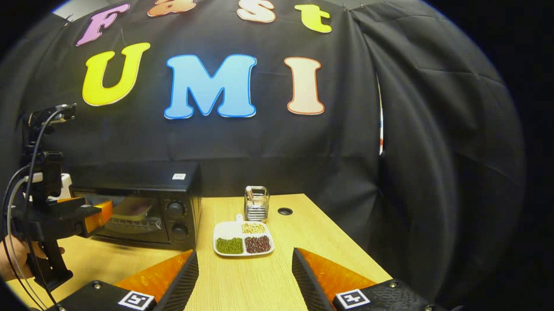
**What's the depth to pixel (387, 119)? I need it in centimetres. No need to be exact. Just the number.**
67

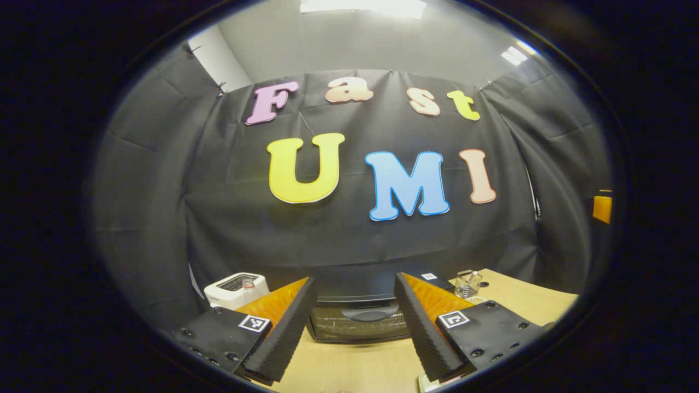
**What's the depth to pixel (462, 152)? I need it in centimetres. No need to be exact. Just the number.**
74

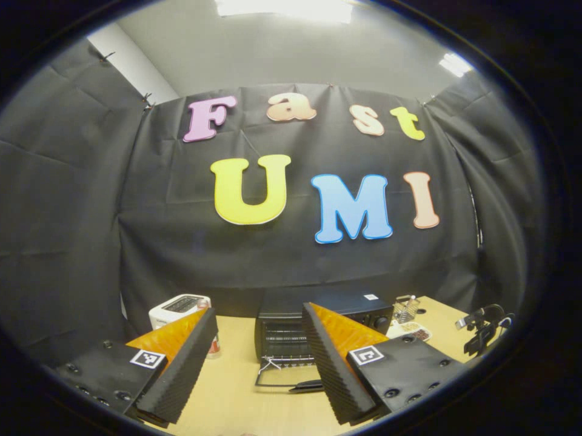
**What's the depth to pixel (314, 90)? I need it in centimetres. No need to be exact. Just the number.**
97

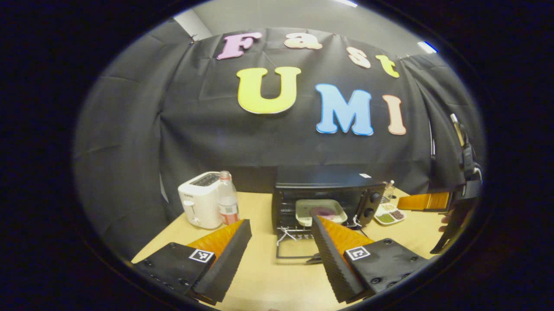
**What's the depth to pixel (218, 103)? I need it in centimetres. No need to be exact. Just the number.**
65

